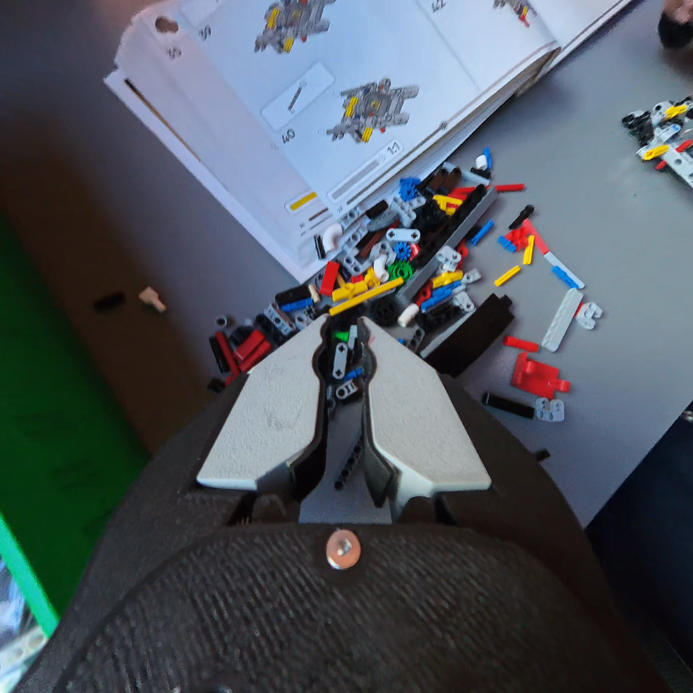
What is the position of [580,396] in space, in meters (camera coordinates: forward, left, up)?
(0.222, -0.179, -0.039)

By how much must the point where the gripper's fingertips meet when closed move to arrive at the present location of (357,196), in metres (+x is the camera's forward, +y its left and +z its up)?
(0.053, -0.008, 0.091)

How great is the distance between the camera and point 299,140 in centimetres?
20.5

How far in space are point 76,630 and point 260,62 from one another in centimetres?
29.2

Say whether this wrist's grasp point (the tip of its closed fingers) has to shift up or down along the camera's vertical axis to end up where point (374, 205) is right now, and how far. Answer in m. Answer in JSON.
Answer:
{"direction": "up", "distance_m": 0.085}

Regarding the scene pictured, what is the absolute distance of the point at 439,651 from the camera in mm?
40

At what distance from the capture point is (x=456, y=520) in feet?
0.189

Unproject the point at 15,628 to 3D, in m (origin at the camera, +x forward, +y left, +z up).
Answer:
(0.129, 0.147, -0.125)

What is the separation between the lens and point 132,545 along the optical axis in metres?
0.054

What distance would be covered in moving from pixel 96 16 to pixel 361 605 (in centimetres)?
35.2

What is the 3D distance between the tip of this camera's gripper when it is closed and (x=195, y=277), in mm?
109

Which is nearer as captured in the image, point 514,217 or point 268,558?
point 268,558

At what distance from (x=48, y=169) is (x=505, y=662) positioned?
0.975ft

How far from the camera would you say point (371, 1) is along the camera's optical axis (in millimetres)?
198

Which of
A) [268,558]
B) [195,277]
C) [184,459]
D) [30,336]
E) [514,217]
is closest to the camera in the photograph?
[268,558]

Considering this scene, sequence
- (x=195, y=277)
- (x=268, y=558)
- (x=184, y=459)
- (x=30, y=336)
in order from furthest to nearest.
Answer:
(x=195, y=277), (x=30, y=336), (x=184, y=459), (x=268, y=558)

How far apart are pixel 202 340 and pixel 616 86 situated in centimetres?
41.5

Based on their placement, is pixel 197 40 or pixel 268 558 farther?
pixel 197 40

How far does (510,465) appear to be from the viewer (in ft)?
0.221

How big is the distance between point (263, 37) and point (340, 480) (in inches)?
12.10

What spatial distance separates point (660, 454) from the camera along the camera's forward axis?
0.278 meters

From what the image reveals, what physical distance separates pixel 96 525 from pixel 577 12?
49.2cm

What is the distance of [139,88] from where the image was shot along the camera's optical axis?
19.7 cm

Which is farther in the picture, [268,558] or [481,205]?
[481,205]

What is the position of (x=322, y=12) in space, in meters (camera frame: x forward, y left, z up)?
(0.200, 0.016, 0.230)

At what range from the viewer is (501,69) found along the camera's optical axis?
0.200 meters

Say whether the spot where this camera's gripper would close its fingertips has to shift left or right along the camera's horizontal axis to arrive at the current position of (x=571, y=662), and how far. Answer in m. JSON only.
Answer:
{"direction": "right", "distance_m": 0.030}
